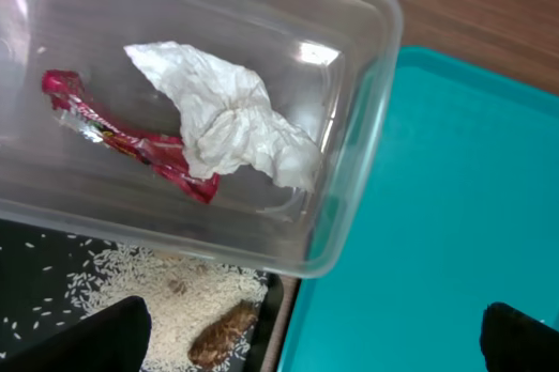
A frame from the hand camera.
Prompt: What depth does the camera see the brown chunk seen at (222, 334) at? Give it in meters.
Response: 0.30 meters.

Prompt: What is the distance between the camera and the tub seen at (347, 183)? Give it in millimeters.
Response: 228 millimeters.

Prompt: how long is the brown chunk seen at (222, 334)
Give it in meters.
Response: 0.07 meters.

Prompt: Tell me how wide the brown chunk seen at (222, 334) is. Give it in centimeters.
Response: 3 centimeters.

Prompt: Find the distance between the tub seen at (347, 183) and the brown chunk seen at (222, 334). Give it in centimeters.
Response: 18 centimeters.

